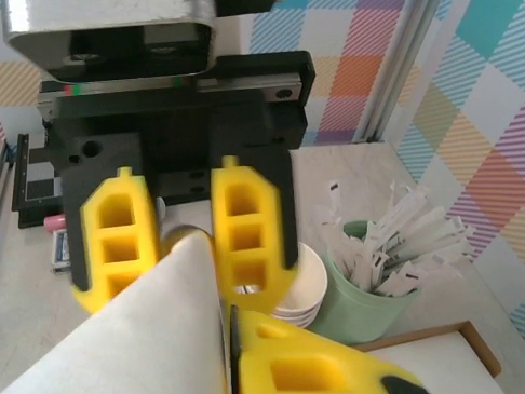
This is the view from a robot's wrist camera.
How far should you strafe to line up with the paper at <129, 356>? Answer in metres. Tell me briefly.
Around 0.016 m to the left.
